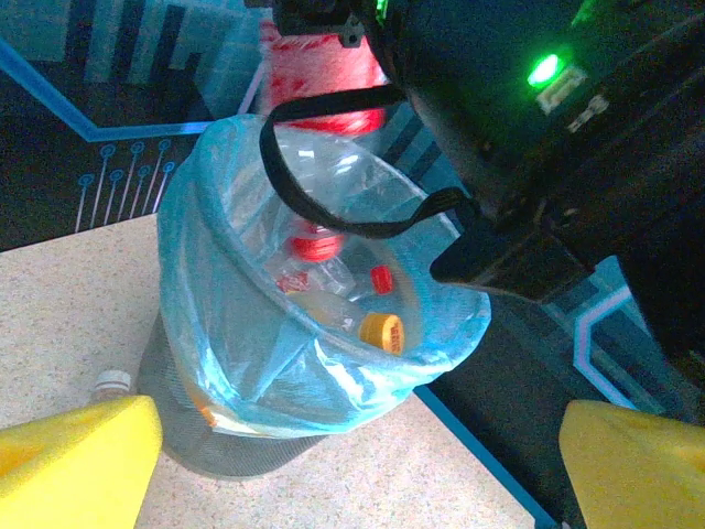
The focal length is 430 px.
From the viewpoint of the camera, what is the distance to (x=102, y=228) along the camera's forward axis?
21.75 inches

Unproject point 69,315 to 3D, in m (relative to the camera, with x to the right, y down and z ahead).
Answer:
(-0.304, 0.056, 0.458)

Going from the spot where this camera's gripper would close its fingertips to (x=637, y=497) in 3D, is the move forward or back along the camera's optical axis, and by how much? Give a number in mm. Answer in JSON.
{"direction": "back", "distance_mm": 24}

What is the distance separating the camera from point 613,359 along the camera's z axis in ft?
1.77

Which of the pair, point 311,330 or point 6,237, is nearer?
point 311,330

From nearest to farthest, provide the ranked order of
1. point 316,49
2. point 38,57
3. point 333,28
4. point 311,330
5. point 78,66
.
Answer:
point 333,28
point 316,49
point 311,330
point 38,57
point 78,66

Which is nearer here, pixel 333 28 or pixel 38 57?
pixel 333 28

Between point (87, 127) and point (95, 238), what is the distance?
16.2 cm

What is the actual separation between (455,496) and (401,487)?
3.53 inches

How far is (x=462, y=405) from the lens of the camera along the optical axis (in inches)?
26.81

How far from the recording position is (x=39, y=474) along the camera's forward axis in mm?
61

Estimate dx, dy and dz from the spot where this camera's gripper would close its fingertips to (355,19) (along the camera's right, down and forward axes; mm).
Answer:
(0, -119, 54)

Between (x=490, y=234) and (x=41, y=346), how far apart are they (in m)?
0.48

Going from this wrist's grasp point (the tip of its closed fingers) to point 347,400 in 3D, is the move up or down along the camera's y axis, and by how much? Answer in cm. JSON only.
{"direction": "down", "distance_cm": 5.7}

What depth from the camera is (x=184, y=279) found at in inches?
10.67

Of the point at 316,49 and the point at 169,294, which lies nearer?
the point at 316,49

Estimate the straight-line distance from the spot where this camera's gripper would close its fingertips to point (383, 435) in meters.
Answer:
0.53

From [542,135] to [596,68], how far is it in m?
0.01

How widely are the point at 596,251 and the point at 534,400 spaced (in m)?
0.60

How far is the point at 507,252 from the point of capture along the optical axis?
9.2 centimetres

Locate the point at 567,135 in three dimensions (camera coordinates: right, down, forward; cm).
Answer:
(3.3, -2.0, 6.6)

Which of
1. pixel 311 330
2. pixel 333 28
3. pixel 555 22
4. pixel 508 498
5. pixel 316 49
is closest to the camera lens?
pixel 555 22

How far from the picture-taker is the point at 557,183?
0.07 metres

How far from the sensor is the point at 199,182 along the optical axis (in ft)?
0.90

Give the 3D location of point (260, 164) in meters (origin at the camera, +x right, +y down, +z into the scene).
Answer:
(-0.083, -0.090, 0.388)

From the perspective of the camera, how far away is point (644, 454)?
0.07 metres

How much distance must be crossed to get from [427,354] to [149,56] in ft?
1.29
